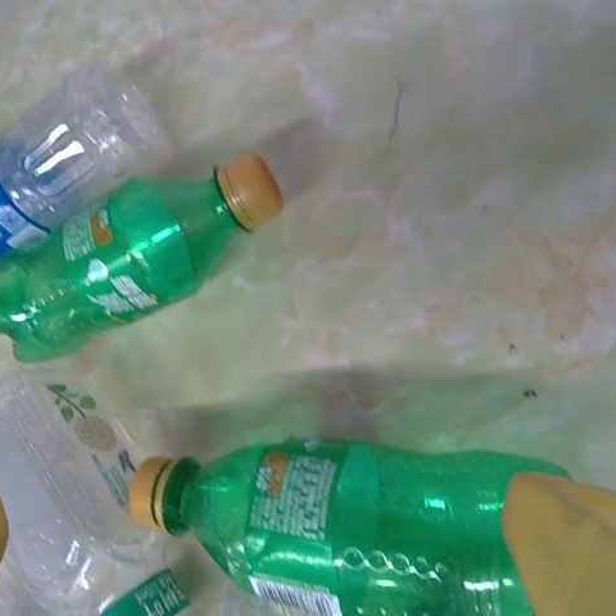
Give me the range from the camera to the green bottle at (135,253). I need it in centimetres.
About 21.0 cm.

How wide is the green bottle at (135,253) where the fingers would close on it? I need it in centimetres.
5.2 cm wide.

